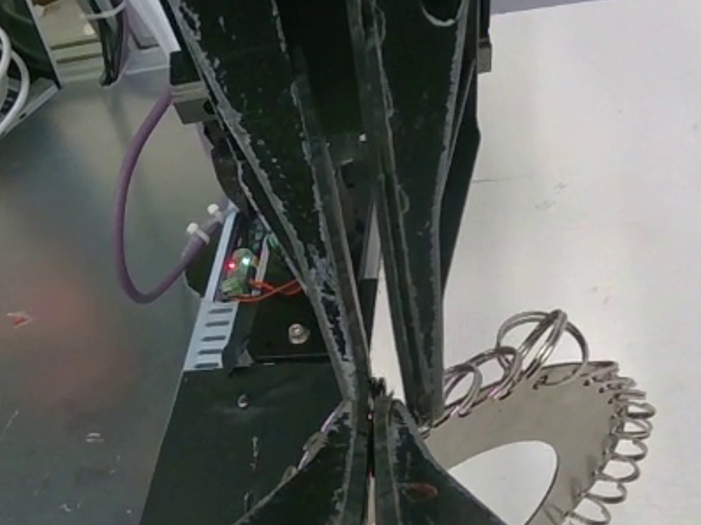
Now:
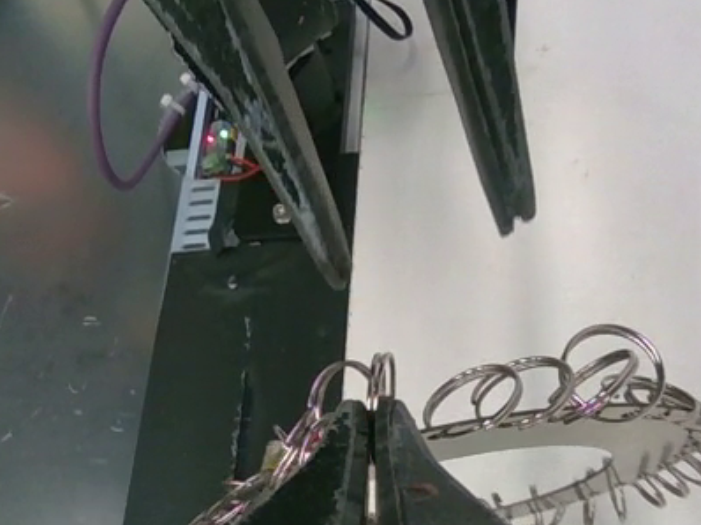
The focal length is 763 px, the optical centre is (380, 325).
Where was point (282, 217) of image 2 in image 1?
[298, 337]
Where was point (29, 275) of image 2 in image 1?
[38, 391]
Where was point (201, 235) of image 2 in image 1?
[215, 355]
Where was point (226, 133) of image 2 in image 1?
[247, 260]
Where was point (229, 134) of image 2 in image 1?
[251, 261]
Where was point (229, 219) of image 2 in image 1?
[245, 339]
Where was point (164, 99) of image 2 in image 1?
[190, 227]
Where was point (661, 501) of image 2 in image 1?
out of view
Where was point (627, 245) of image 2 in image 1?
[650, 371]
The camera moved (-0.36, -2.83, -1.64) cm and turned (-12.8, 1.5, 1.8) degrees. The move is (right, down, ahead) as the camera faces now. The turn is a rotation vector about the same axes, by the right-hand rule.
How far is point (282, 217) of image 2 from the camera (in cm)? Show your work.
Match in image 1: (298, 337)
Lens distortion: small
With the camera's turn undone = (298, 337) rotated by (12.8, -1.5, -1.8) degrees = (273, 167)
Parallax in y = 167 - 217 = -50 px
Pixels from centre = 167 - 325 = -158 px
Depth = (focal length * move down - pixels from centre * move ahead) / parallax = (763 * (-2.83) - (-158) * (-1.64)) / (-50) = (-2159.29 - 259.12) / (-50) = -2418.41 / (-50) = 48.4 cm
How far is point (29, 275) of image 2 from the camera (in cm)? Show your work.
Match in image 1: (38, 391)
Lens distortion: small
With the camera's turn undone = (38, 391) rotated by (12.8, -1.5, -1.8) degrees = (12, 231)
Parallax in y = 231 - 275 = -44 px
Pixels from centre = 231 - 325 = -94 px
Depth = (focal length * move down - pixels from centre * move ahead) / parallax = (763 * (-2.83) - (-94) * (-1.64)) / (-44) = (-2159.29 - 154.16) / (-44) = -2313.45 / (-44) = 52.6 cm
